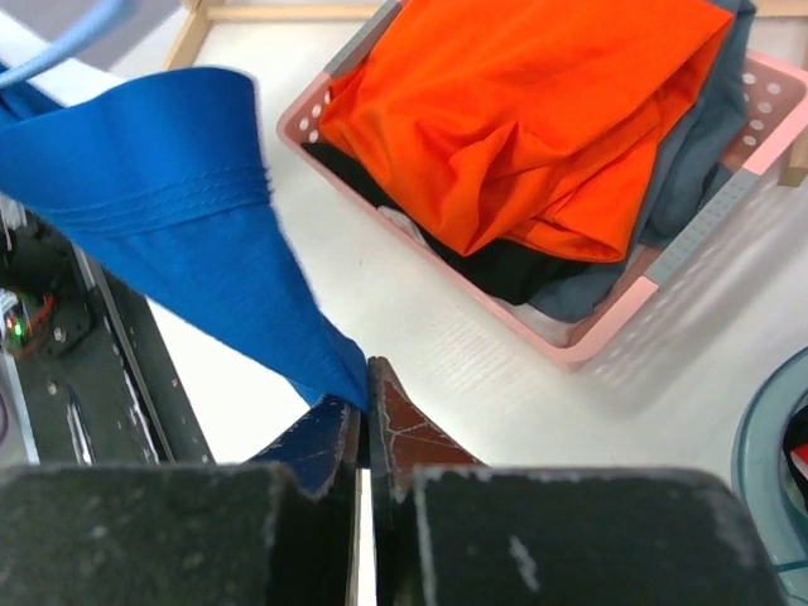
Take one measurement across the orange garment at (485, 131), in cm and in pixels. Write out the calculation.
Physical size ≈ 24.2 cm
Endpoints: (320, 131), (667, 131)
Apparent size = 667 - 320 = 347 px
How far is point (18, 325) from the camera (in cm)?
57.6
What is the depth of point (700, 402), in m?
0.335
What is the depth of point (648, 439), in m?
0.338
